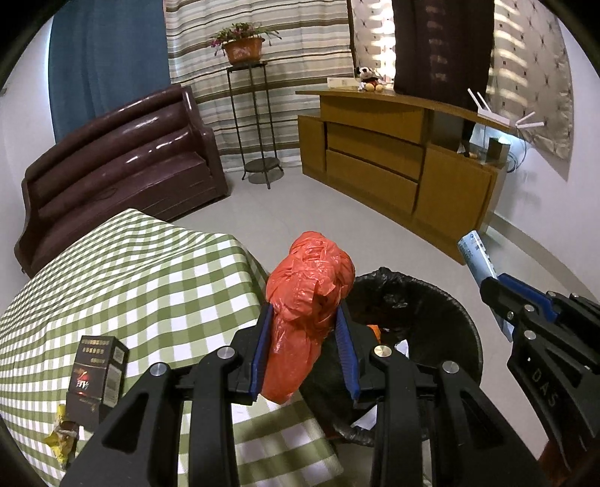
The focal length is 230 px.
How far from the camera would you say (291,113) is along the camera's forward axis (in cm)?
158.8

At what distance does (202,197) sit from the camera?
1.478 m

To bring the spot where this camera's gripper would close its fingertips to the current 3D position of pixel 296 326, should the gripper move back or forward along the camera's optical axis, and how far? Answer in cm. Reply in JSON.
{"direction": "back", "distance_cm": 3.2}

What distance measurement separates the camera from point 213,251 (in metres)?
0.233

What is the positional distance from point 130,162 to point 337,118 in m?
1.540

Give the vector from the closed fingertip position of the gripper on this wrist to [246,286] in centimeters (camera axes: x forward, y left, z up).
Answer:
(6.4, 4.9, 0.6)

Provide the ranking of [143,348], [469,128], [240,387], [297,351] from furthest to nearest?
1. [469,128]
2. [143,348]
3. [297,351]
4. [240,387]

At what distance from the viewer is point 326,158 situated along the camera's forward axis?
1400mm

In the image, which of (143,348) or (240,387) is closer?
(240,387)

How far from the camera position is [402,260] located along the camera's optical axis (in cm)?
99.4

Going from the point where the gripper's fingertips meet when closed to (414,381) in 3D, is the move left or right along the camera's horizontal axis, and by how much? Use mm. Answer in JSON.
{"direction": "right", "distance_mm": 35}

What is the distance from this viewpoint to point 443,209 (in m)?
0.880

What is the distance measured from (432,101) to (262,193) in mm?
1264

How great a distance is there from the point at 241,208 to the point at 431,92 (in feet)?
4.648

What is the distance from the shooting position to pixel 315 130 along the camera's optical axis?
4.401 feet

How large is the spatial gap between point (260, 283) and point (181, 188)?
138.3 cm

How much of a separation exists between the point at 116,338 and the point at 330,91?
128.7 centimetres

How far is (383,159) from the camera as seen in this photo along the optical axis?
1.039 m

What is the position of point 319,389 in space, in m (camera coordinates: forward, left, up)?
(0.222, -0.018, -0.152)

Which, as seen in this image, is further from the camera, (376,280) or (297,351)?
(376,280)

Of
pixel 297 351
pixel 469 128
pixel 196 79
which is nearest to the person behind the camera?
pixel 297 351

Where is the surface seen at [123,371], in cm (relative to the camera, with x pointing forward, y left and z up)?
(12.9, 15.2, -10.0)

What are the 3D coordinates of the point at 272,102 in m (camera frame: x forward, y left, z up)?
(1.515, 0.244, 1.179)

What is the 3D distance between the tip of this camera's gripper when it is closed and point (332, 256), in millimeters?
38

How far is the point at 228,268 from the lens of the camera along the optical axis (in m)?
0.213

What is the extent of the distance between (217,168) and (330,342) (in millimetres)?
1477

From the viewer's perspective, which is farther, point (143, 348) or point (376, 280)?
point (376, 280)
